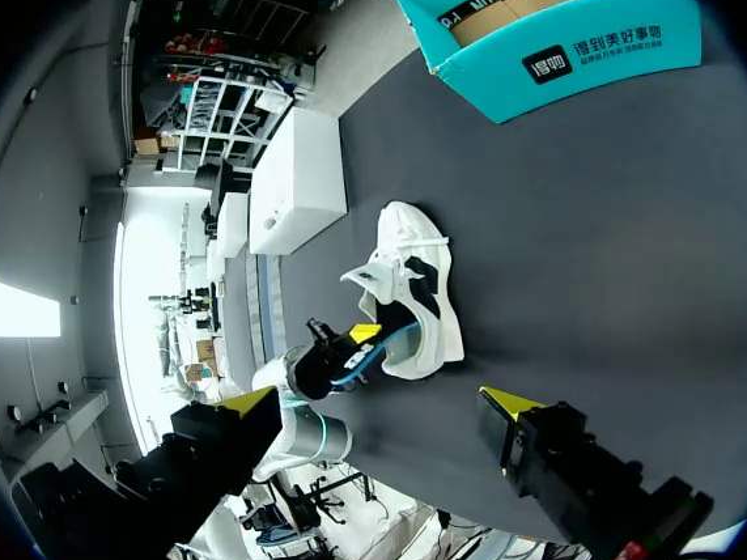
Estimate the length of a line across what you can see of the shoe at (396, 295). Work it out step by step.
True size ≈ 14.4 cm
Edge pixels: (364, 311), (449, 270)
Size in pixels = √((449 - 364)² + (311 - 270)²) = 94 px
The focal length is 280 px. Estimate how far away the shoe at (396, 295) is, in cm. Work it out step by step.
Depth = focal length × true size / size in pixels = 280 × 14.4 / 94 = 42.9 cm
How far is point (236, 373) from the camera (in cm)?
200.6
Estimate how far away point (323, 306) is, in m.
0.736
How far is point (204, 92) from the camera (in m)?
2.142
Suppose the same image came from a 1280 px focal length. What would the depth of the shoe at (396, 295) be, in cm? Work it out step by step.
Depth = focal length × true size / size in pixels = 1280 × 14.4 / 94 = 196.1 cm
